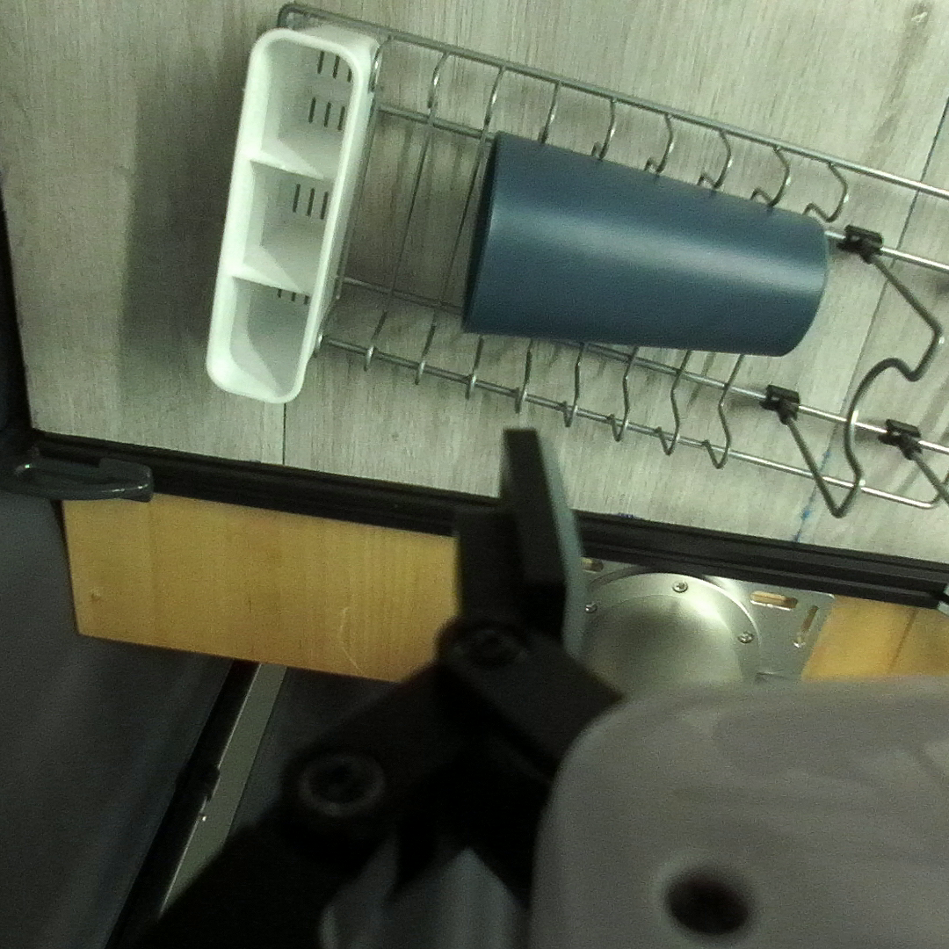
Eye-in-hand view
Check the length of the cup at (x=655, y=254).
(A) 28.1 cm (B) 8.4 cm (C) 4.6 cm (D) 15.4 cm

D

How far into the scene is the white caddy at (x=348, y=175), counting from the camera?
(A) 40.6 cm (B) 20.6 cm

A

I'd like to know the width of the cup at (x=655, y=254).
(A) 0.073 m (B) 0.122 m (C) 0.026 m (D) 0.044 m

A

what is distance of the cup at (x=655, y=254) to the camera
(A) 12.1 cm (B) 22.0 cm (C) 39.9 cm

C

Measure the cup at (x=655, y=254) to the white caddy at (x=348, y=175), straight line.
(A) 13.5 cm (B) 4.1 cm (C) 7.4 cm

A

